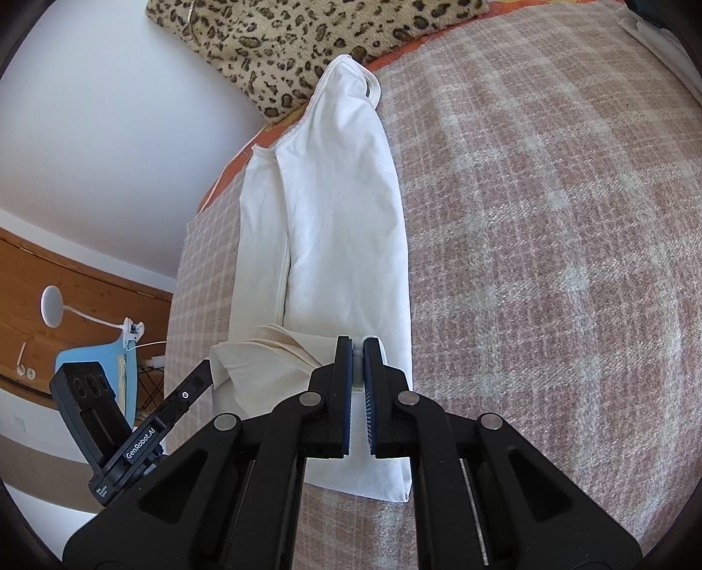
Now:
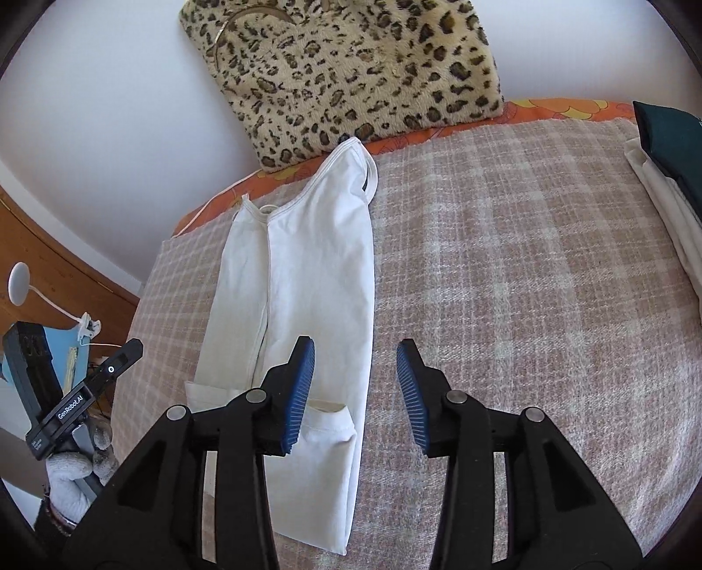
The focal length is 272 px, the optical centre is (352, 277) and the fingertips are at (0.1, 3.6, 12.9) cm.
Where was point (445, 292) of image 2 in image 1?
[474, 156]
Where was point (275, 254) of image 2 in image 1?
[288, 178]
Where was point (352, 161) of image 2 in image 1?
[345, 71]
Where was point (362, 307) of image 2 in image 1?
[384, 194]
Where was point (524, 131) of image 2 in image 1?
[513, 17]
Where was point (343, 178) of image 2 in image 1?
[339, 86]
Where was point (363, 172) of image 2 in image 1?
[360, 80]
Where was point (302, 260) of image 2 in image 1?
[316, 174]
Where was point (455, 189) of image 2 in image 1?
[459, 72]
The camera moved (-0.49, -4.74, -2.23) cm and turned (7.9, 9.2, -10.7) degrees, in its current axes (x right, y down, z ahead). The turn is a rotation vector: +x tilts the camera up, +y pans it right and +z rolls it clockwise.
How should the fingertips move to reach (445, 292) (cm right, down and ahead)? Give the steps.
Match in image 1: (474, 156)
Lens distortion: too large to triangulate
Depth ≈ 17.2 cm
Right of the camera ≈ 6.1 cm
Down from the camera ≈ 1.0 cm
From the fingertips = (right, down, depth) - fingertips = (6.1, 1.0, 17.2) - (0.1, 3.6, 12.9) = (6.0, -2.6, 4.3) cm
Between the fingers? no
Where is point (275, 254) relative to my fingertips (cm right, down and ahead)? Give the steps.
Match in image 1: (288, 178)
Lens distortion: too large to triangulate
Depth ≈ 24.1 cm
Right of the camera ≈ -7.1 cm
Down from the camera ≈ -2.1 cm
From the fingertips = (right, down, depth) - fingertips = (-7.1, -2.1, 24.1) - (0.1, 3.6, 12.9) = (-7.2, -5.7, 11.2) cm
Between the fingers? no
